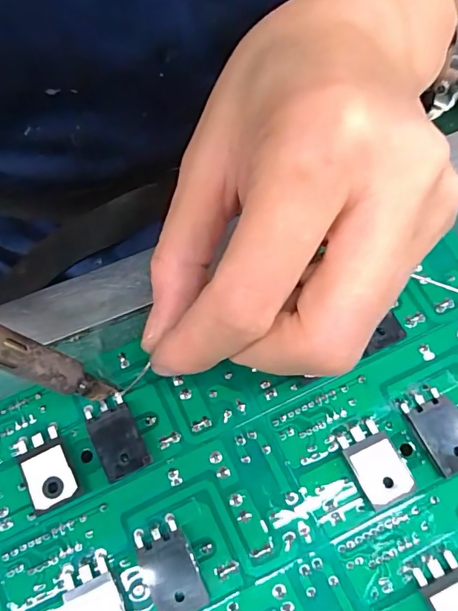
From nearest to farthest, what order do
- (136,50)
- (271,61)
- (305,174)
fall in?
1. (305,174)
2. (271,61)
3. (136,50)

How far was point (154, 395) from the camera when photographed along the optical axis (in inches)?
6.19

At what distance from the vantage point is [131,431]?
147mm

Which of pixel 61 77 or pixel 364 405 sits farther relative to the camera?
pixel 61 77

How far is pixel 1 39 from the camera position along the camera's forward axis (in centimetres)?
16.5

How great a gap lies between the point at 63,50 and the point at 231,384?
0.439 feet

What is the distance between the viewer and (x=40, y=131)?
0.216m

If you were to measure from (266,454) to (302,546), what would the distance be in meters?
0.030

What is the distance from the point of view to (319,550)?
13.8 centimetres

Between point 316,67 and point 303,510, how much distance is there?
0.121 metres

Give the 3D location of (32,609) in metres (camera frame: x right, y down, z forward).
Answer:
(-0.059, 0.092, 0.131)

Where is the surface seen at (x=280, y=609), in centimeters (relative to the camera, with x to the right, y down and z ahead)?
(1.5, 9.1, 13.1)

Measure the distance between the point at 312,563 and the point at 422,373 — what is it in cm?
7.2

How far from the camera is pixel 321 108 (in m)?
0.101

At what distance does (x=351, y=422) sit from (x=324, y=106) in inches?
3.81

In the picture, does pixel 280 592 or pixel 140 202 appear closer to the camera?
pixel 280 592

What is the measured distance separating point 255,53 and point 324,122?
0.046 meters

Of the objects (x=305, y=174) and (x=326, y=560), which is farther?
(x=326, y=560)

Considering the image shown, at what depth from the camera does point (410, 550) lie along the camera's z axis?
0.451ft

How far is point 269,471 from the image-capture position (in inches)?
5.80

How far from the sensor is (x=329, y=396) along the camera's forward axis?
15.7 centimetres

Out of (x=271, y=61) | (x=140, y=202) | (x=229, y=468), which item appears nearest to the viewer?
(x=271, y=61)

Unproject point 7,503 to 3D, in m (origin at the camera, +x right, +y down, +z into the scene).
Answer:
(-0.072, 0.064, 0.143)
